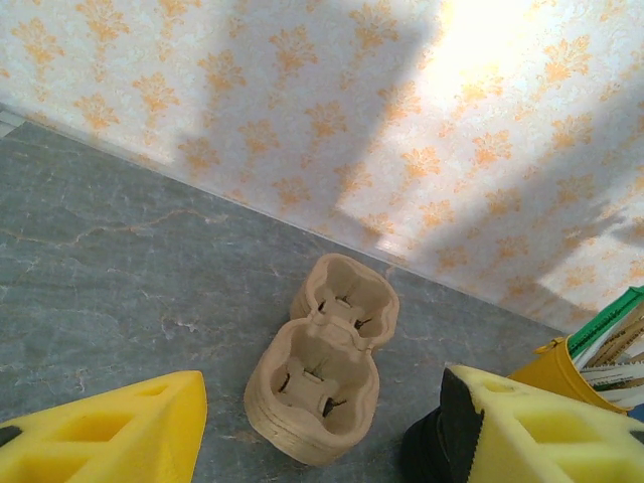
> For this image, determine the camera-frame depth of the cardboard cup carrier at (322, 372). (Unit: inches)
15.3 in
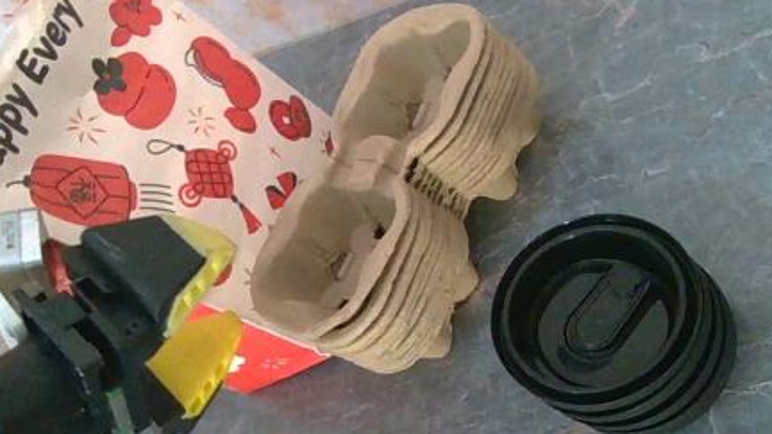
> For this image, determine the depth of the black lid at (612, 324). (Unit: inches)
12.0 in
